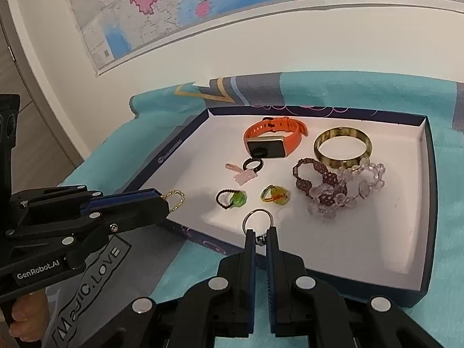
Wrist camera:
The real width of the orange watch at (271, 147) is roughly 64 millimeters.
